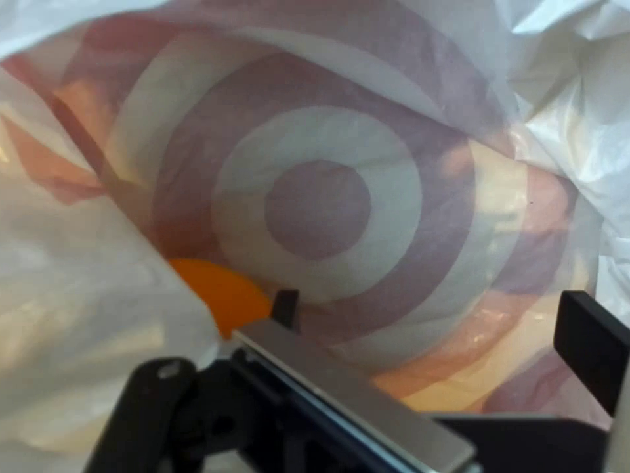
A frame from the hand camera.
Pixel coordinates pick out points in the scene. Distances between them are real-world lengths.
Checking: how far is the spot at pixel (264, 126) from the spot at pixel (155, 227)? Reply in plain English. Between the spot at pixel (264, 126) and the spot at pixel (155, 227), the distance is 6.2 cm.
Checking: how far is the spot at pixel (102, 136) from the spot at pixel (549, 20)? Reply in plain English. Between the spot at pixel (102, 136) and the spot at pixel (549, 20), the distance is 15.8 cm.
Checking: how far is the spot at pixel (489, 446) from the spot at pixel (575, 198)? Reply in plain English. Between the spot at pixel (489, 446) and the spot at pixel (575, 198), the distance is 14.9 cm.
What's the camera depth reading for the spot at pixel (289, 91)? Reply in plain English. Looking through the camera, the spot at pixel (289, 91) is about 18.2 cm away.
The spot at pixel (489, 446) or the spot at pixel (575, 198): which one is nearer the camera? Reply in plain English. Of the spot at pixel (489, 446) and the spot at pixel (575, 198), the shallower in depth is the spot at pixel (489, 446).
